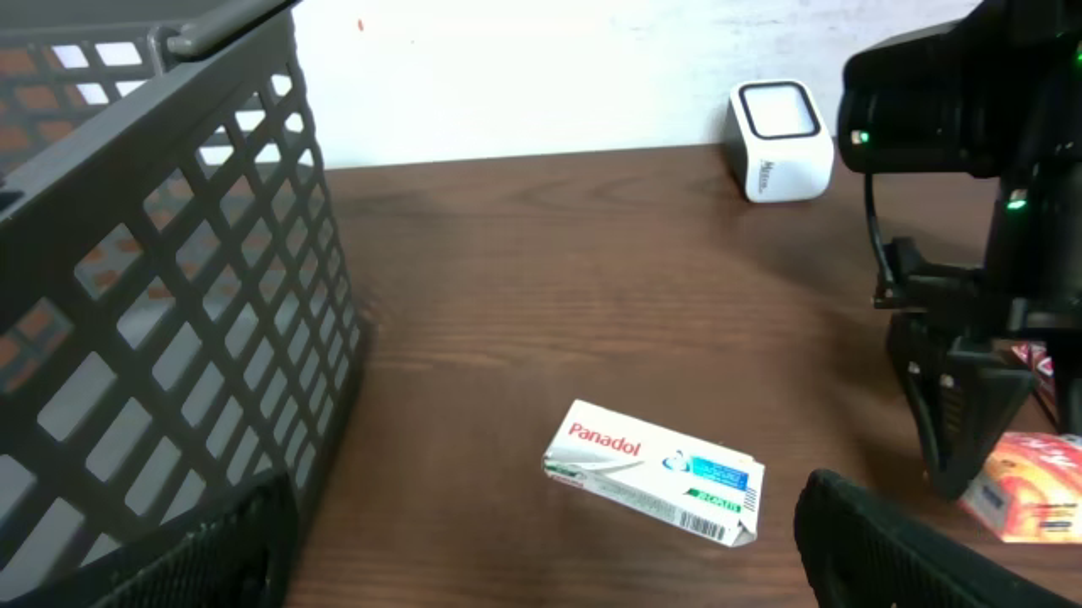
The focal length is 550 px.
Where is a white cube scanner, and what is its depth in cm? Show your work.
Location: (775, 134)
Endpoints: (778, 81), (778, 201)
Apparent size = 201 − 81 = 120 px
Actual size ≈ 12.9 cm
Distance = focal length × actual size / apparent size = 550 × 12.9 / 120 = 59.1 cm
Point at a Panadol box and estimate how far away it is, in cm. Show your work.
Location: (688, 482)
Endpoints: (557, 433), (758, 508)
Apparent size = √((758 − 557)² + (508 − 433)²) = 215 px
Actual size ≈ 12.7 cm
Distance = focal length × actual size / apparent size = 550 × 12.7 / 215 = 32.5 cm
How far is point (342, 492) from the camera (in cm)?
36.1
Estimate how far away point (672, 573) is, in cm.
31.4
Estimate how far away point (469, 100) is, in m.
0.632
